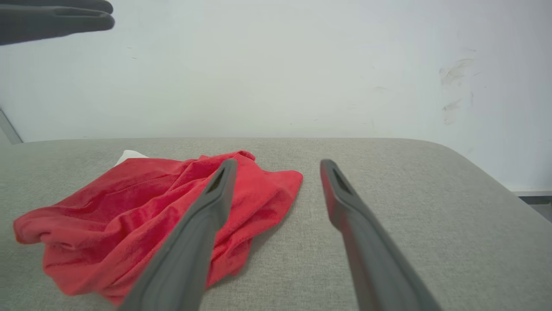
garment position in the image - (x=129, y=203)
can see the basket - 0
sensor-to-white wall at (x=276, y=65) distance - 54 cm
camera-to-surface at (x=241, y=61) distance - 54 cm
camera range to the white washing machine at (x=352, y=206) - not visible
depth of the surface at (x=220, y=271) - 18 cm
